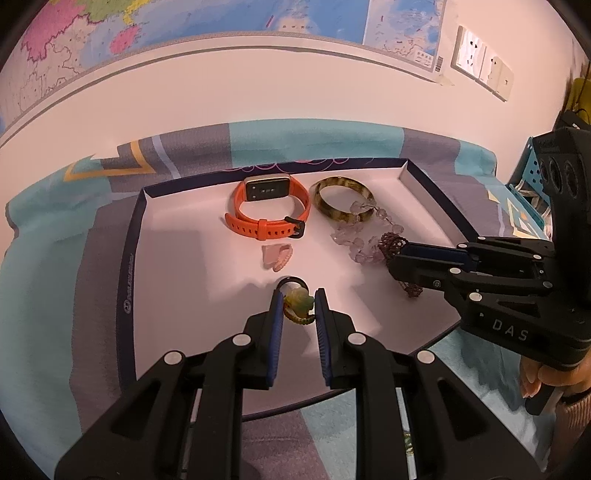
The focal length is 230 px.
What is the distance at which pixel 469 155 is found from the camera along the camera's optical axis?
364mm

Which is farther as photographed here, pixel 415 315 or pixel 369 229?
pixel 369 229

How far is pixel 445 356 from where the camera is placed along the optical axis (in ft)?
0.419

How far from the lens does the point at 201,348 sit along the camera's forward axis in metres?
0.120

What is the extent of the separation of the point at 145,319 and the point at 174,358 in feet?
0.261

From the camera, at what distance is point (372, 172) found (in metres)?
0.246

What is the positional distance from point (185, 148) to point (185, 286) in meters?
0.164

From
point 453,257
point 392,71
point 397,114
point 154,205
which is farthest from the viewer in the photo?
point 397,114

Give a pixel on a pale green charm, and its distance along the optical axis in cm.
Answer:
(300,301), 11.9 cm

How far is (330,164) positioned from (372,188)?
0.059 meters

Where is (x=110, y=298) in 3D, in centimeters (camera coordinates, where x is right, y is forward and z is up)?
(-14.5, 12.8, -4.6)

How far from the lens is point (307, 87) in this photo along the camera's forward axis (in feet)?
0.759

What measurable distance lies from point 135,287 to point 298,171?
0.176 metres

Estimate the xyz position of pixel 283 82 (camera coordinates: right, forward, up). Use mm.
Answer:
(-16, 219, 182)

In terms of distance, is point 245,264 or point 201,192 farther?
point 201,192

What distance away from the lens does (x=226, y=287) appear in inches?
5.90

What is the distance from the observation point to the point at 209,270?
157mm

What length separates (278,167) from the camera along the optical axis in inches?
8.10
